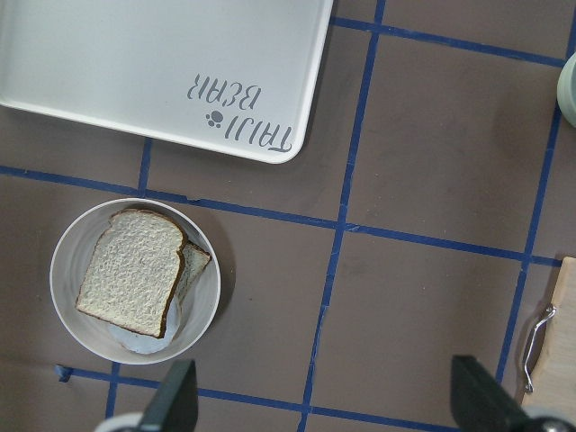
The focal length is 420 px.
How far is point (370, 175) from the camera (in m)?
0.51
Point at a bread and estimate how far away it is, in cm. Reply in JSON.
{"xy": [137, 263], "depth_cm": 47.9}
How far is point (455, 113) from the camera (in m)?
0.50
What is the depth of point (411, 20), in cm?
49.2
